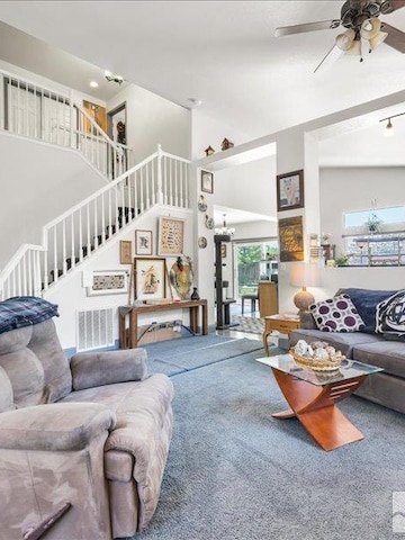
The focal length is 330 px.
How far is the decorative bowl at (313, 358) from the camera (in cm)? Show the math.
Edge pixels: (290, 354), (344, 360)
Physical size ≈ 37.3 cm
Apparent size = √((344 − 290)² + (360 − 354)²) = 54 px
Distance from the camera = focal length × physical size ÷ apparent size = 330 × 37.3 ÷ 54 = 227.9 cm
